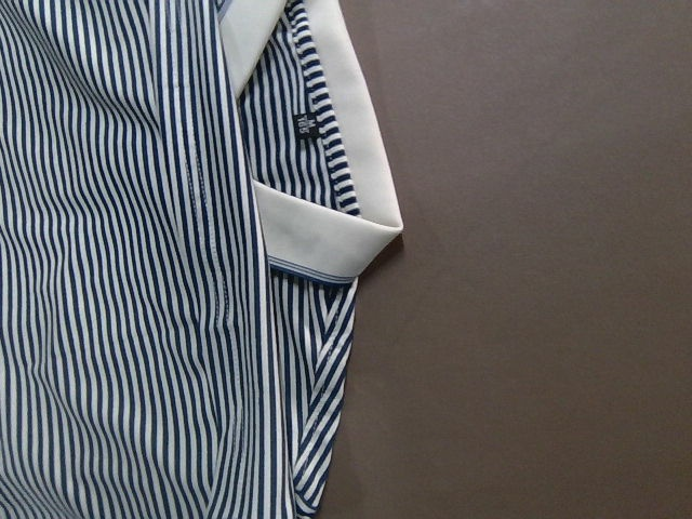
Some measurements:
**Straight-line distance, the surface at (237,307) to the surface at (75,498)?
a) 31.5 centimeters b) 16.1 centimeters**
b) 16.1 centimeters

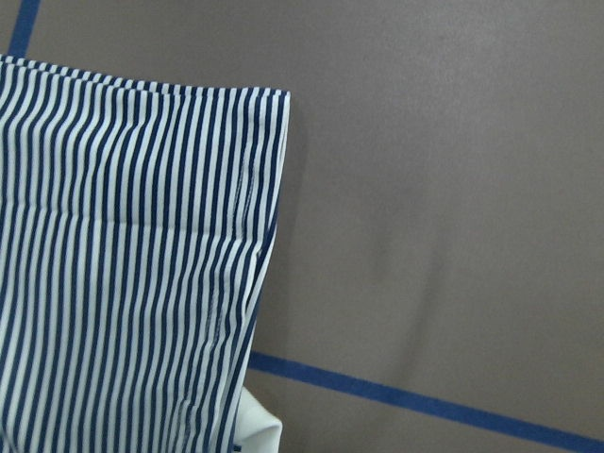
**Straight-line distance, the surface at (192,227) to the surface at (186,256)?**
1.5 centimeters

